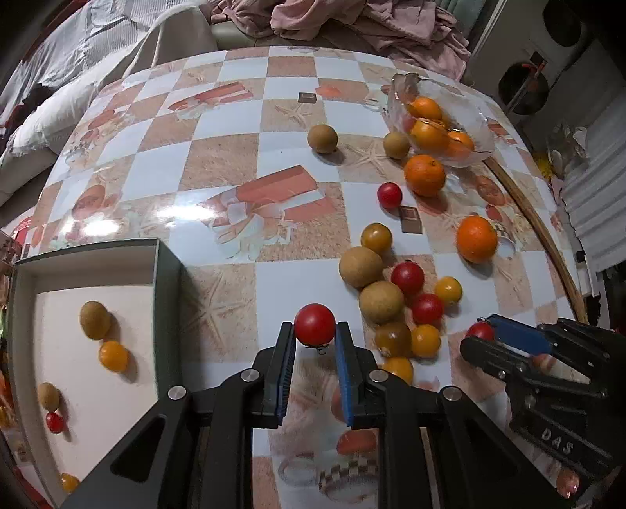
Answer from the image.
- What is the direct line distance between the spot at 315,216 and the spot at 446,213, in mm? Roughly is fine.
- 117 millimeters
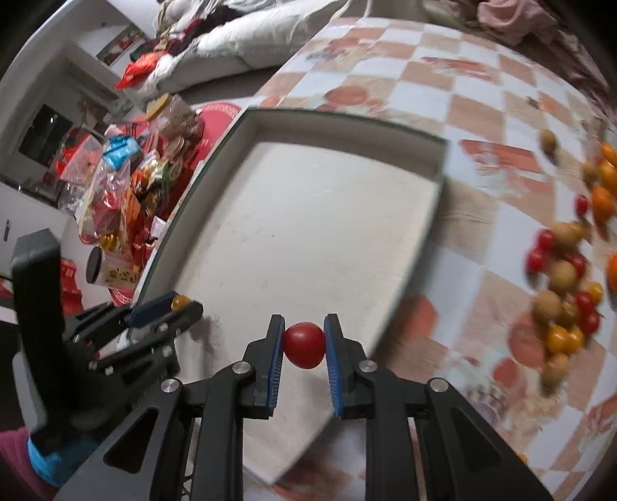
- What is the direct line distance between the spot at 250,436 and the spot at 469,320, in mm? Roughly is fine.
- 195 millimeters
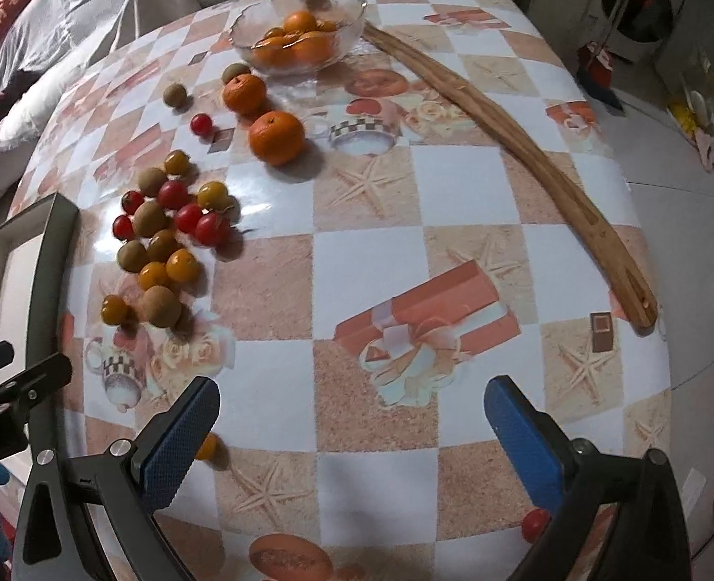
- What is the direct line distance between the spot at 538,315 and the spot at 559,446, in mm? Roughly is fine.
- 116 millimeters
